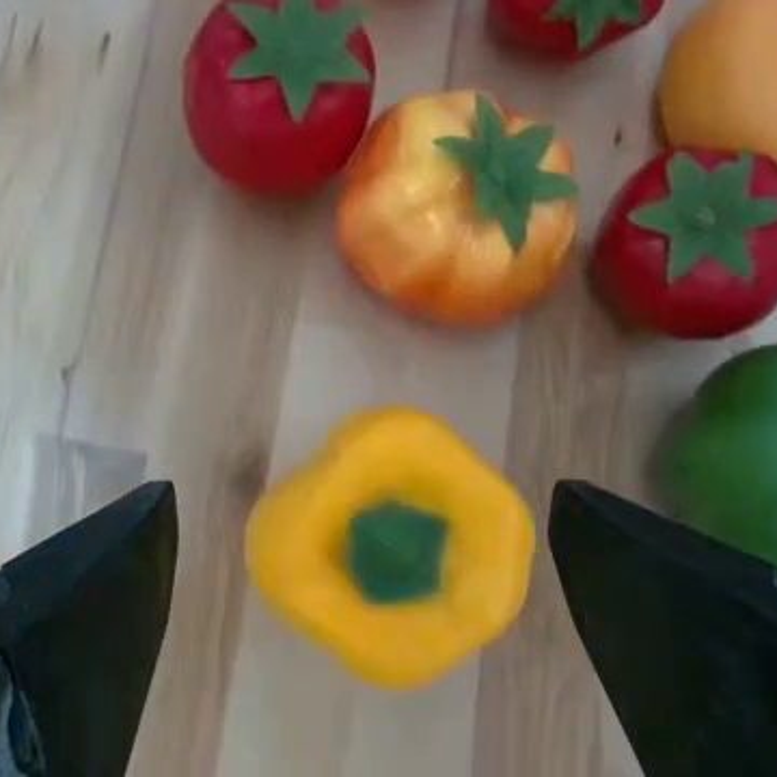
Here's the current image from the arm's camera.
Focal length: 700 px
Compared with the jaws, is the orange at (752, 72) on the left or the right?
right
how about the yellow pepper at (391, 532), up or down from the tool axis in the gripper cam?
down
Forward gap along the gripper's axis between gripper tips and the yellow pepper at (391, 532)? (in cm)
6.0
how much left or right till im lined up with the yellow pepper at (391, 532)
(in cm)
right: 1.3
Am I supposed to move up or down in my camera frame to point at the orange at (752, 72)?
up
